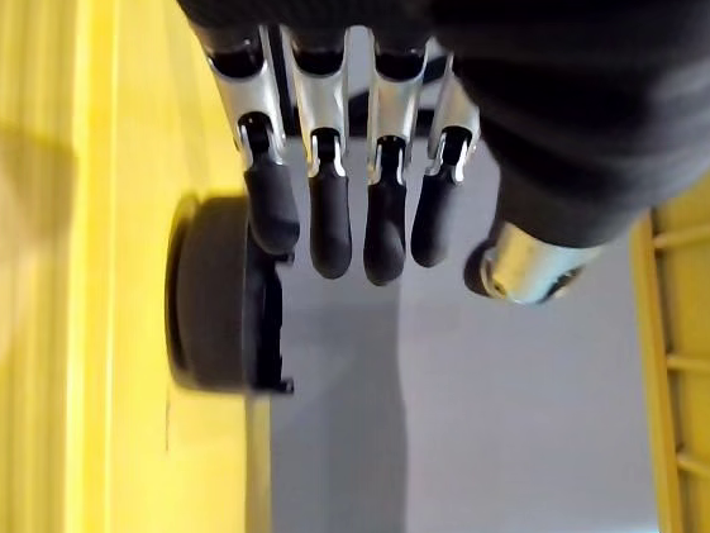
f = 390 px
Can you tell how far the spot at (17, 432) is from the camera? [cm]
Depth: 13.3 cm.
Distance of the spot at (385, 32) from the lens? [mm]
Close to 86 mm.
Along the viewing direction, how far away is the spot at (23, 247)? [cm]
14.5 cm.
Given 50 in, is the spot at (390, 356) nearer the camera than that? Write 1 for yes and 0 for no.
1
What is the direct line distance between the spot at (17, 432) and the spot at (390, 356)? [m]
My estimate is 0.628 m.
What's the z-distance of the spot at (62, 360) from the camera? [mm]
Roughly 137 mm.
